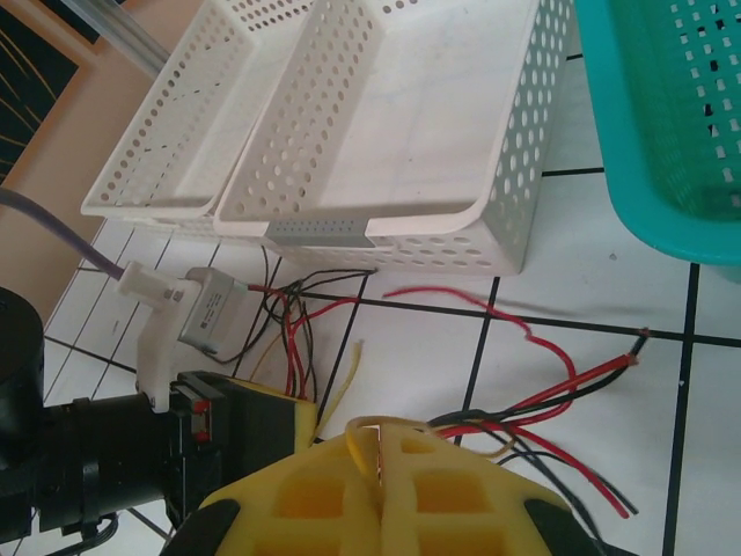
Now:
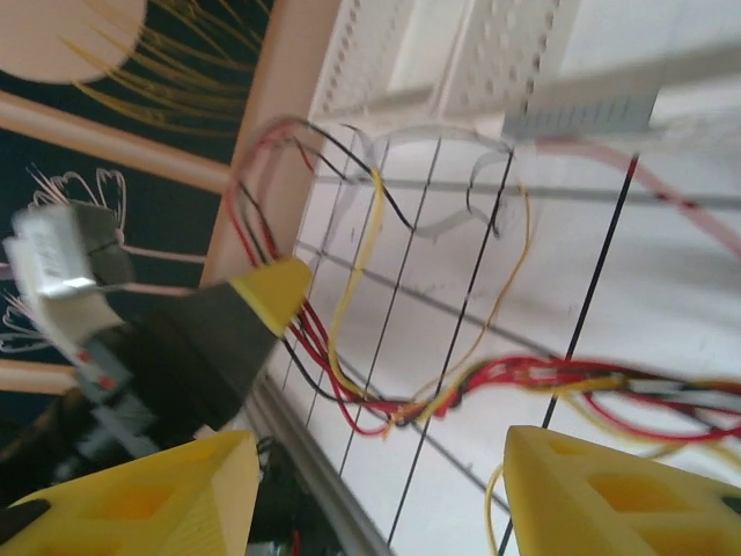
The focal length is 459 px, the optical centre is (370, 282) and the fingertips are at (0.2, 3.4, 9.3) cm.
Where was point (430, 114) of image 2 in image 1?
[208, 212]
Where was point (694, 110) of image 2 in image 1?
[392, 233]
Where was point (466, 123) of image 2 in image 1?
[237, 223]
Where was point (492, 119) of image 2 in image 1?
[260, 223]
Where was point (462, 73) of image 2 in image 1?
[240, 187]
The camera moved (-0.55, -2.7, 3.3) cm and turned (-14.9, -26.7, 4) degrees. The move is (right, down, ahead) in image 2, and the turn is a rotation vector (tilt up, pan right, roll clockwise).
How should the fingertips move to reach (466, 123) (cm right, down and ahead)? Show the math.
Match in image 1: (237, 223)
Lens distortion: small
Without the rotation = (237, 223) rotated by (14.9, 26.7, -4) degrees = (447, 98)
Parallax in y = 98 - 123 = -25 px
Pixels from centre = 98 - 282 = -184 px
Depth = (focal length * move down - pixels from centre * move ahead) / parallax = (459 * (-2.7) - (-184) * 3.3) / (-25) = (-1239.3 - (-607.2)) / (-25) = -632.1 / (-25) = 25.3 cm
Right of the camera = (x - centre x) * depth / focal length = (466 - 370) * 25.3 / 459 = 5.3 cm
Down from the camera = (y - centre y) * depth / focal length = (123 - 282) * 25.3 / 459 = -8.8 cm
From the fingertips = (right, down, depth) - fingertips = (5.3, -8.8, 25.3) - (0.2, 3.4, 9.3) = (5.1, -12.2, 16.0) cm
Between the fingers? no
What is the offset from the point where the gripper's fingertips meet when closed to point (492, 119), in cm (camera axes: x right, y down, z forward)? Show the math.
Match in image 1: (260, 223)
Lens distortion: small
Without the rotation = (260, 223) rotated by (14.9, 26.7, -4) degrees = (470, 94)
Parallax in y = 94 - 119 = -25 px
Pixels from centre = 94 - 282 = -188 px
Depth = (focal length * move down - pixels from centre * move ahead) / parallax = (459 * (-2.7) - (-188) * 3.3) / (-25) = (-1239.3 - (-620.4)) / (-25) = -618.9 / (-25) = 24.8 cm
Right of the camera = (x - centre x) * depth / focal length = (492 - 370) * 24.8 / 459 = 6.6 cm
Down from the camera = (y - centre y) * depth / focal length = (119 - 282) * 24.8 / 459 = -8.8 cm
From the fingertips = (right, down, depth) - fingertips = (6.6, -8.8, 24.8) - (0.2, 3.4, 9.3) = (6.4, -12.2, 15.5) cm
Between the fingers? no
